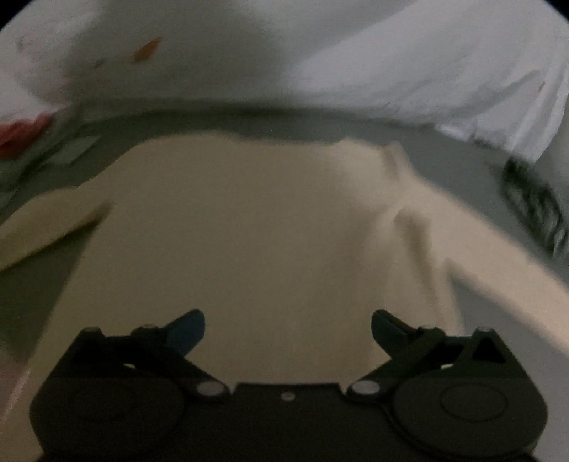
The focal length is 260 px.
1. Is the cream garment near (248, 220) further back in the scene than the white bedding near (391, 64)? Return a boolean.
False
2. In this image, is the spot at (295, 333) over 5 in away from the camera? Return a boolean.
True
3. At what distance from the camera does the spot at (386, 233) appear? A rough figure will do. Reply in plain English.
From where the picture was taken, the spot at (386, 233) is about 26 cm away.
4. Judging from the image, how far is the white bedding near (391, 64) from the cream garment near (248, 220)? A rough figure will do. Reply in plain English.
The distance from the white bedding near (391, 64) to the cream garment near (248, 220) is 37 cm.
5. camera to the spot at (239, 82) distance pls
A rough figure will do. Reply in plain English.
Looking through the camera, the spot at (239, 82) is about 40 cm away.
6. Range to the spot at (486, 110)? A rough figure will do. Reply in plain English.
The spot at (486, 110) sits 41 cm from the camera.
